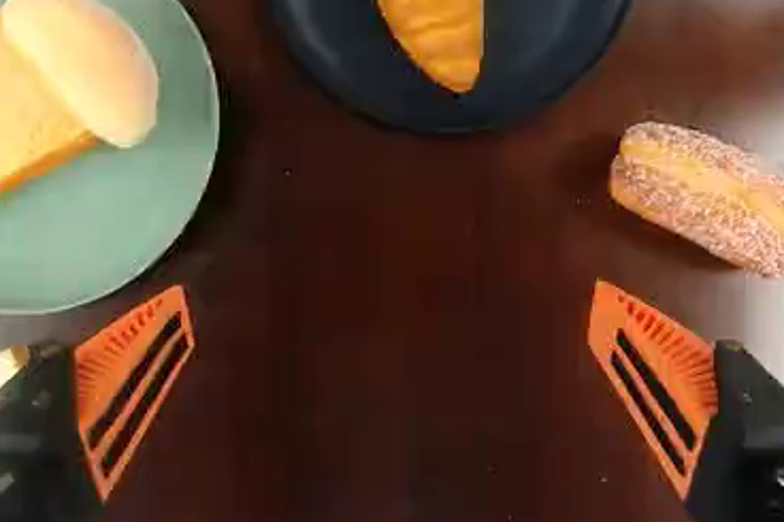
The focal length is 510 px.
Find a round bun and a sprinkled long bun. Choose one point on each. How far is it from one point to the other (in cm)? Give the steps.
Round bun: pixel (86, 60), depth: about 30.7 cm
Sprinkled long bun: pixel (714, 199), depth: about 30.0 cm
Gap in the image plane: about 38.5 cm
Depth gap = 30.7 - 30.0 = 0.7 cm
Straight-line distance = sqrt(gap in the image plane^2 + depth gap^2) = sqrt(38.5^2 + 0.7^2) = 38.5 cm
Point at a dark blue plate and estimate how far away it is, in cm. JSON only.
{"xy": [554, 7], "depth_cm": 36.2}
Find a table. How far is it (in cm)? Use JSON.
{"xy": [390, 474], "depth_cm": 35.0}
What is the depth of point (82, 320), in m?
0.357
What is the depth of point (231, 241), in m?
0.359
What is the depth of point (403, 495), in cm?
34.9
